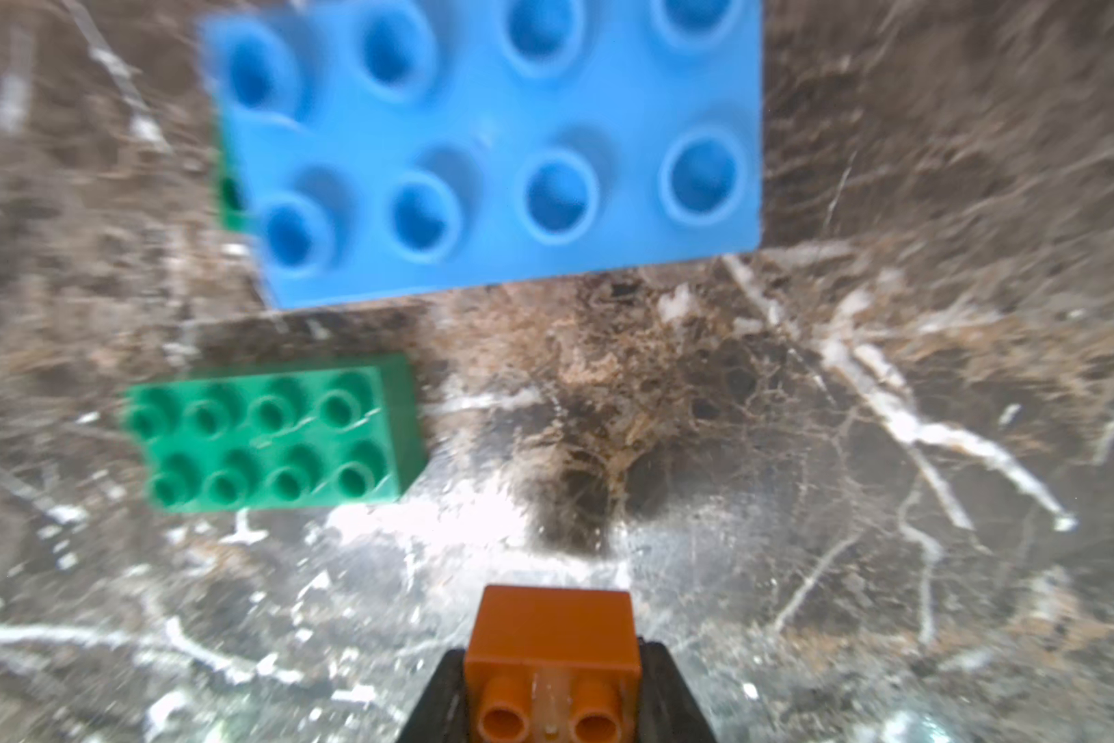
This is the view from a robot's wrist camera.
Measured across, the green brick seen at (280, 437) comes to 31 millimeters.
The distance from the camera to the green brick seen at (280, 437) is 111 millimeters.
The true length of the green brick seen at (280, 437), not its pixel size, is 67 millimeters.
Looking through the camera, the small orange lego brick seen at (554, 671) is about 82 millimeters away.
